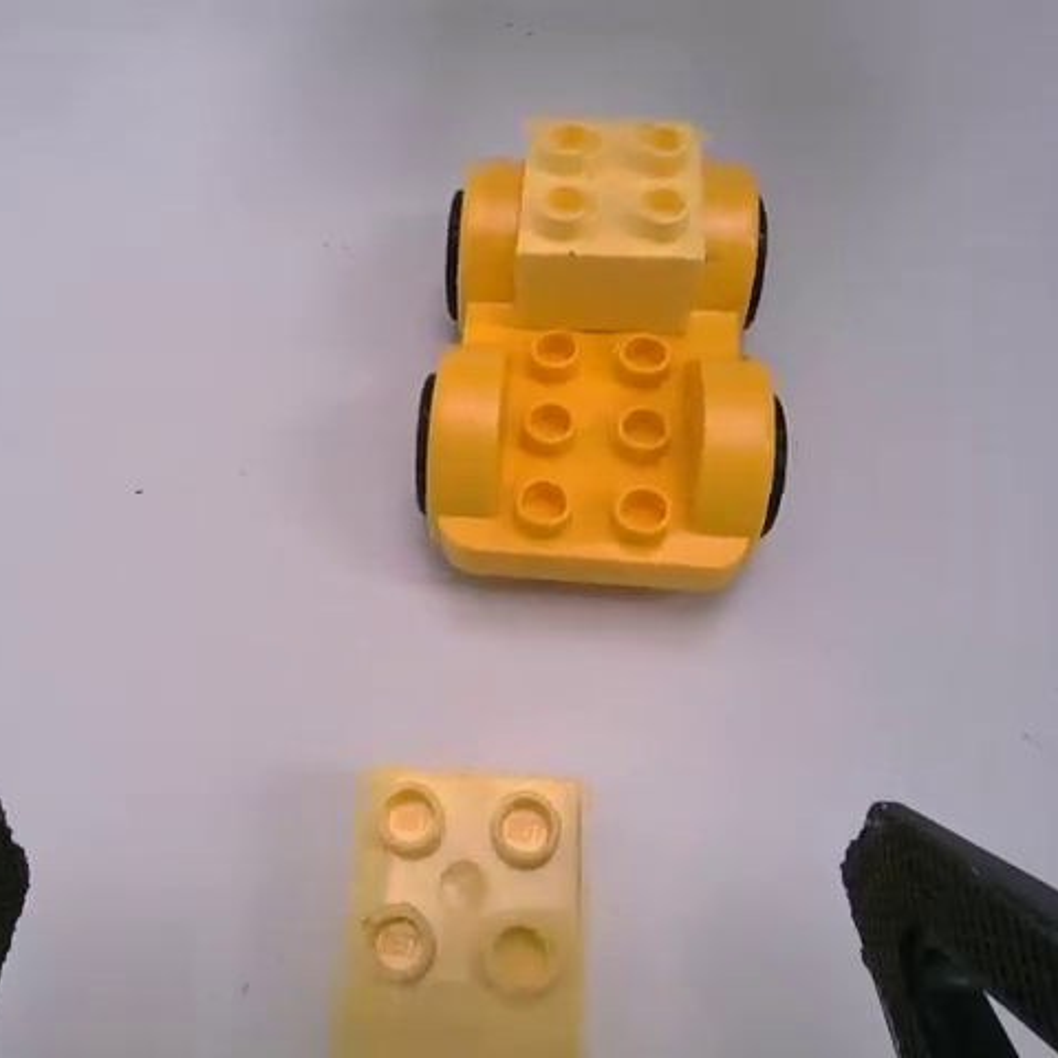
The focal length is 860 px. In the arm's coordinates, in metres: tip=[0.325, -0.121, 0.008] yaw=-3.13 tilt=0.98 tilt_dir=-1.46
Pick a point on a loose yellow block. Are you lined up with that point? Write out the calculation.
Loose yellow block: at (463, 981)
Going straight down, the gripper lands at: (459, 883)
Error right in the image: about 0.001 m
Error up in the image: about -0.012 m
Image right, in the arm's axes = (cos(yaw), sin(yaw)) = (cos(-3.13), sin(-3.13)) = (-1.000, -0.012)
Image up, in the arm's axes = (-sin(yaw), cos(yaw)) = (0.012, -1.000)
Move = error right * image right + error up * image up = 0.001 * (-1.000, -0.012) + (-0.012) * (0.012, -1.000) = (-0.001, 0.012) m
New position = tip + move = (0.325, -0.121) + (-0.001, 0.012) = (0.324, -0.109) m
Distance to move = sqrt((-0.001)^2 + 0.012^2) = 0.012 m
Lined up (within 0.02 m)? 0.012 < 0.02, so yes
